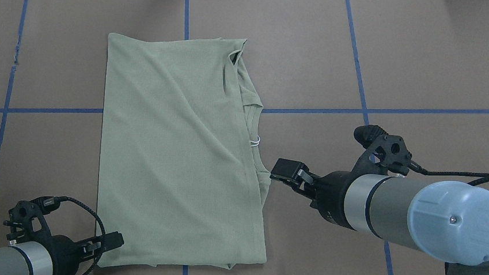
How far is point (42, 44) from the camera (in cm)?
95.5
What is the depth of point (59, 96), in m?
0.91
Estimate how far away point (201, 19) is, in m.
0.99
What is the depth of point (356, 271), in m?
0.78
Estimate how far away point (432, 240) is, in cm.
37.9
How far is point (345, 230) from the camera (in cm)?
80.6
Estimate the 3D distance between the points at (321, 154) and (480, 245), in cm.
50.6
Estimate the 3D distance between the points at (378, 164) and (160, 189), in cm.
43.1
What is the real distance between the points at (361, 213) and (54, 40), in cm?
80.4
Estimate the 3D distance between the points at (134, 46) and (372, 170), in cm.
61.7
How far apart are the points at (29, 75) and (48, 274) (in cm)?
53.5
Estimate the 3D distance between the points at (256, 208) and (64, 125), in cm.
45.2
